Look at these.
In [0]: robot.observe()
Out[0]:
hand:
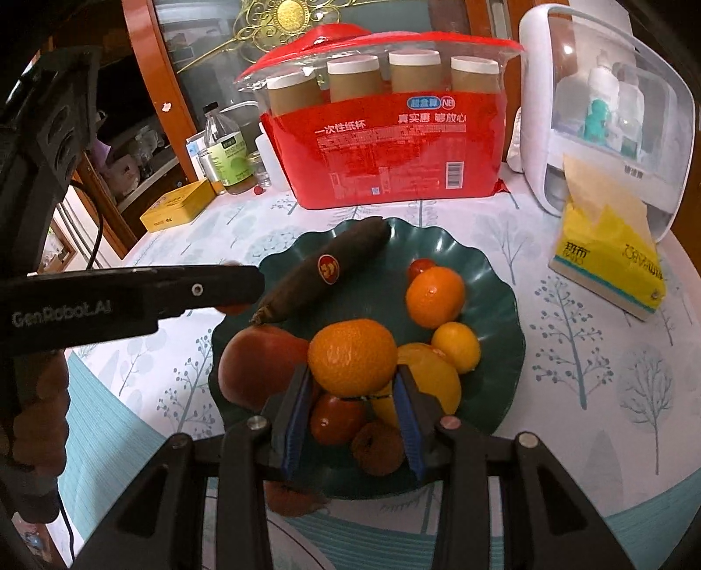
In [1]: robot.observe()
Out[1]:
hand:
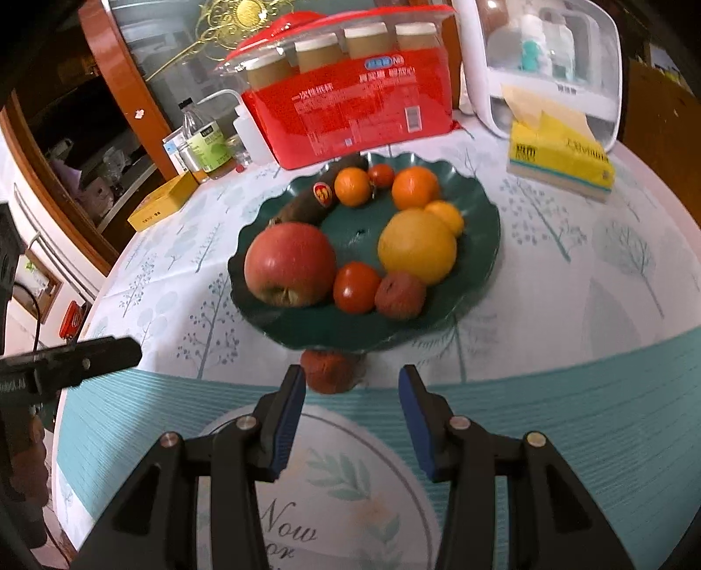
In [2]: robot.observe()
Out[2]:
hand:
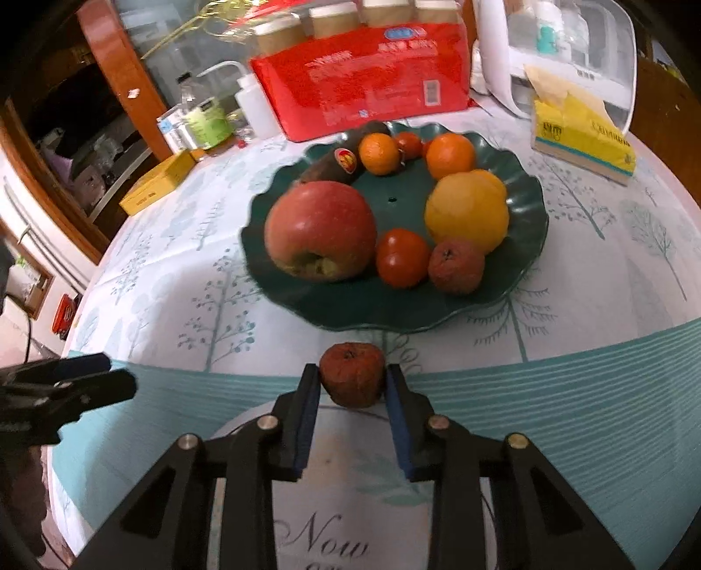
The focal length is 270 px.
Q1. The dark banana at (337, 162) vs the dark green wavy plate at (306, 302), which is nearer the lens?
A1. the dark green wavy plate

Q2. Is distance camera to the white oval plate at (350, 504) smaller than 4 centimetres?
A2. no

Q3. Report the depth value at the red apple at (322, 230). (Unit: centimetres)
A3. 13.1 centimetres

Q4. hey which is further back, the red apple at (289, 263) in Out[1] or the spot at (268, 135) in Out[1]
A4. the spot at (268, 135) in Out[1]

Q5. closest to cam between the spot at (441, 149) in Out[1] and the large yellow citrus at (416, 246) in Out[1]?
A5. the large yellow citrus at (416, 246) in Out[1]

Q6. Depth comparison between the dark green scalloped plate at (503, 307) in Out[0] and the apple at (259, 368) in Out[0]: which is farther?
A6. the dark green scalloped plate

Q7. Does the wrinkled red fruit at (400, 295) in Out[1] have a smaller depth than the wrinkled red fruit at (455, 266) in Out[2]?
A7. no

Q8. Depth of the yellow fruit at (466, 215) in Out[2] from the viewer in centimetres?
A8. 13.0 centimetres

